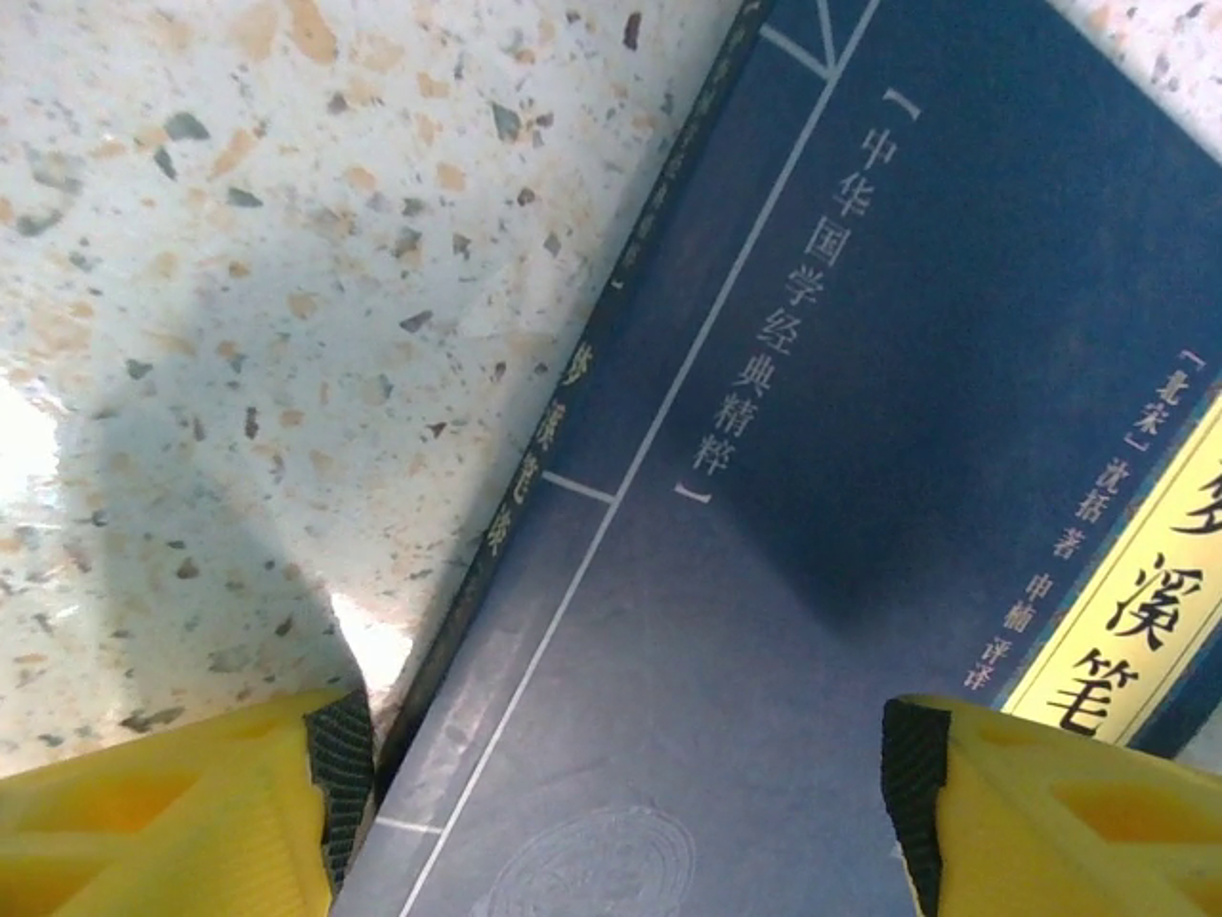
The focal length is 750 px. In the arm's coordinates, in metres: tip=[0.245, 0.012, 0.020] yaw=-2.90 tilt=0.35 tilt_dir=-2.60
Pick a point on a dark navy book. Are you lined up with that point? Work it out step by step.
Dark navy book: pixel (875, 444)
Where the gripper would land: (612, 712)
Gap right in the image ≈ 0.034 m
Gap up in the image ≈ 0.034 m
Image right, in the arm's axes = (cos(yaw), sin(yaw)) = (cos(-2.90), sin(-2.90)) = (-0.971, -0.239)
Image up, in the arm's axes = (-sin(yaw), cos(yaw)) = (0.239, -0.971)
Move = gap right · image right + gap up · image up = 0.034 · (-0.971, -0.239) + 0.034 · (0.239, -0.971) = (-0.025, -0.041) m
Target = tip + move = (0.245, 0.012) + (-0.025, -0.041) = (0.220, -0.029) m
Distance to move = √((-0.025)² + (-0.041)²) = 0.048 m
Lined up (within 0.02 m)? 0.048 ≥ 0.02, so no
